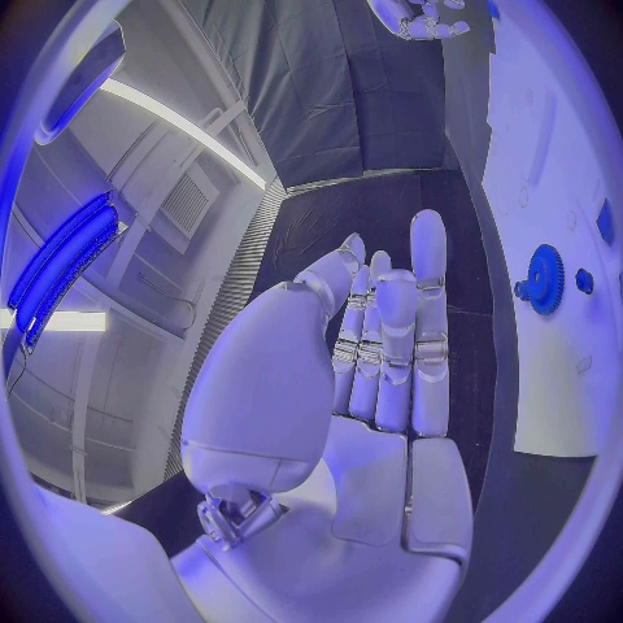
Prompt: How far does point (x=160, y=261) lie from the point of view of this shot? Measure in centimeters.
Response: ~128.0 cm

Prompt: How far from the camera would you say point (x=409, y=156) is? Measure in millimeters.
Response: ~937 mm

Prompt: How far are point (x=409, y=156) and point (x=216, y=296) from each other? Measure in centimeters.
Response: ~172.6 cm

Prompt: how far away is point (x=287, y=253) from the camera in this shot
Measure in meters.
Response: ~1.151 m

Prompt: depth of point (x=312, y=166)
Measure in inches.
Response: ~48.9 in

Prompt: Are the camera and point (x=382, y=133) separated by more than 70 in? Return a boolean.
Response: false

